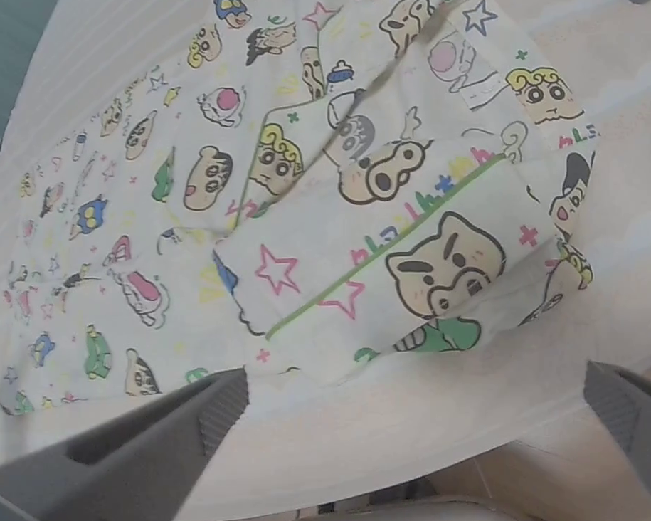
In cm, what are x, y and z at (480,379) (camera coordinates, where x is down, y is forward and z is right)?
(6.1, 17.0, 7.4)

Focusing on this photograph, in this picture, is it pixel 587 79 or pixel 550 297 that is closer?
pixel 550 297

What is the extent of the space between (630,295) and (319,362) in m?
0.158

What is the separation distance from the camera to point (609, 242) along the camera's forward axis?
0.147 meters

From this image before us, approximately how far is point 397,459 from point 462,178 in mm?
149

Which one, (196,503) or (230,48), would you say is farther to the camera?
(230,48)

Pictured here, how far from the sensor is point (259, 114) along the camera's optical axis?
0.847ft

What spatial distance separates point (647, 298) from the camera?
0.138 metres

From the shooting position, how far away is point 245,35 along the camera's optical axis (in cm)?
30.3

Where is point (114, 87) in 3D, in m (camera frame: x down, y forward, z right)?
(-0.202, 0.415, -0.278)

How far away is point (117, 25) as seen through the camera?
48.7 cm

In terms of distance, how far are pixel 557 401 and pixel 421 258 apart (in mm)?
100

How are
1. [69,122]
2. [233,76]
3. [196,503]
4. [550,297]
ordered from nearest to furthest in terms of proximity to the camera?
[550,297] < [196,503] < [233,76] < [69,122]

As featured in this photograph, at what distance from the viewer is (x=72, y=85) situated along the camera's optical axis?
502mm

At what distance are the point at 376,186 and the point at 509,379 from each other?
114 millimetres

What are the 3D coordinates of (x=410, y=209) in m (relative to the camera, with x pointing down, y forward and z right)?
(-0.021, 0.152, 0.036)

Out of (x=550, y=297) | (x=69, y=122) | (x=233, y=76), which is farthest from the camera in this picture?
(x=69, y=122)

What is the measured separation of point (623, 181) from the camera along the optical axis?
0.480ft

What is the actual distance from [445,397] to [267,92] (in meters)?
0.239

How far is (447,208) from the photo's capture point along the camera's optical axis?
0.142m

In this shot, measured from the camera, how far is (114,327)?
0.896 ft

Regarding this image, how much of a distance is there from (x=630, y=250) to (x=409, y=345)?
11.9cm
